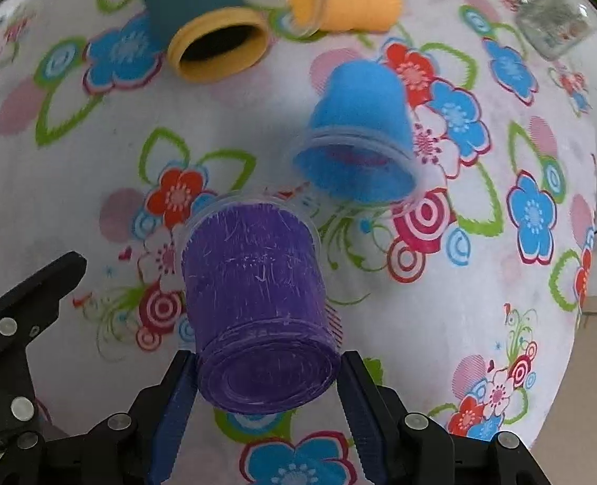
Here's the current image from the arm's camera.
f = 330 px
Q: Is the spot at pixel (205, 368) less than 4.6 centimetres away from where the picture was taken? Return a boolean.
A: false
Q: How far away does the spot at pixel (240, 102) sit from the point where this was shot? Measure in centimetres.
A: approximately 21.0 centimetres
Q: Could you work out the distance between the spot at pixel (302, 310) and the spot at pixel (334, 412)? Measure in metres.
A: approximately 0.126 metres
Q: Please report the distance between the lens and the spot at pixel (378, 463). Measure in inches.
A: approximately 2.6 inches
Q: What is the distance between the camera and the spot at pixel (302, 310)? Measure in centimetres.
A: approximately 10.7 centimetres
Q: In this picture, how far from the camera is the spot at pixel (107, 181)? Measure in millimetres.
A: approximately 188 millimetres
